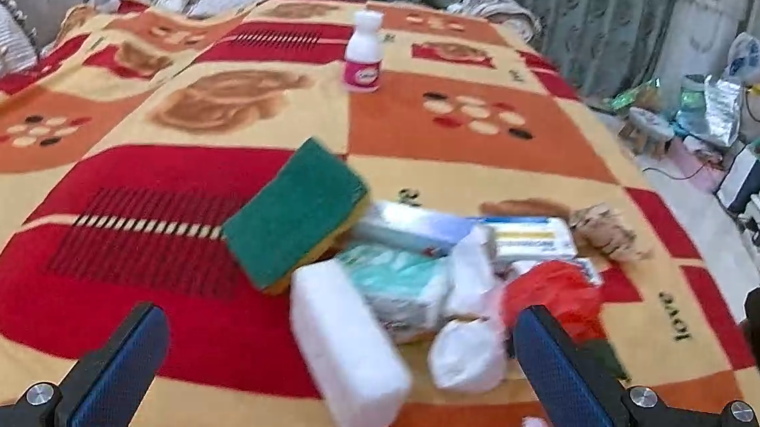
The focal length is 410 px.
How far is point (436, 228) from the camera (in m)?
0.254
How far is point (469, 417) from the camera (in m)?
0.209
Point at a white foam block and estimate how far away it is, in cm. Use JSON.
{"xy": [360, 373], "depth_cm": 17.1}
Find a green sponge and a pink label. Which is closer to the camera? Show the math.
Green sponge: at (315, 198), depth ~ 26.6 cm
Pink label: at (360, 77), depth ~ 53.7 cm
Comparison: 26.6 < 53.7
Answer: green sponge
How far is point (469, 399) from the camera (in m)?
0.219
